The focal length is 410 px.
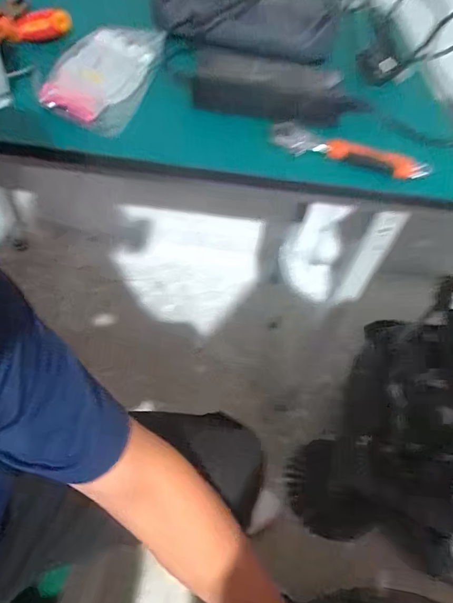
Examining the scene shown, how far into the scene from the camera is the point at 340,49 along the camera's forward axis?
0.633m

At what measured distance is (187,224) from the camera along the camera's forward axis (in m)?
1.318

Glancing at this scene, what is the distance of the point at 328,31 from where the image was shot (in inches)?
23.73

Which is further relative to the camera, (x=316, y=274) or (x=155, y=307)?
(x=316, y=274)

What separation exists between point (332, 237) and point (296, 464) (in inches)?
27.23

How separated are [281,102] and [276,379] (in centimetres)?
74.5

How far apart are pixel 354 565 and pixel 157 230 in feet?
3.402

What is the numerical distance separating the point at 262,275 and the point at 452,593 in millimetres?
888

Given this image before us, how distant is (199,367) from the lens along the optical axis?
112.7 cm

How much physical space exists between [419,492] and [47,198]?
1.232 meters

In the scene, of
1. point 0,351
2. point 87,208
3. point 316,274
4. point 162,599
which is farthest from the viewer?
point 316,274

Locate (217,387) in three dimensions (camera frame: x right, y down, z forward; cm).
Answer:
(-2.3, 23.1, 110.6)

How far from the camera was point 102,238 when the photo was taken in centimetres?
131.2

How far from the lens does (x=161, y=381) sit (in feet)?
3.701

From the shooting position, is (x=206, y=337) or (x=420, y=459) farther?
(x=206, y=337)

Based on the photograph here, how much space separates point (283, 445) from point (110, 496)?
723mm

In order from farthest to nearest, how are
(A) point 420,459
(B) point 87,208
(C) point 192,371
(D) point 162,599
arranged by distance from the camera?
(B) point 87,208, (C) point 192,371, (A) point 420,459, (D) point 162,599

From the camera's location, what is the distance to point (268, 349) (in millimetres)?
1170

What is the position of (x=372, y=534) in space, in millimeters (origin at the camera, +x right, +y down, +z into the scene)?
(312, 501, 885)

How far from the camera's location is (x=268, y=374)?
113.5cm

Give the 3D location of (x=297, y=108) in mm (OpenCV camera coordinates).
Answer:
(98, -266, 566)

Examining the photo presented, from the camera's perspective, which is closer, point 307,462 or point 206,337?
point 307,462

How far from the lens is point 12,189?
121.0 cm
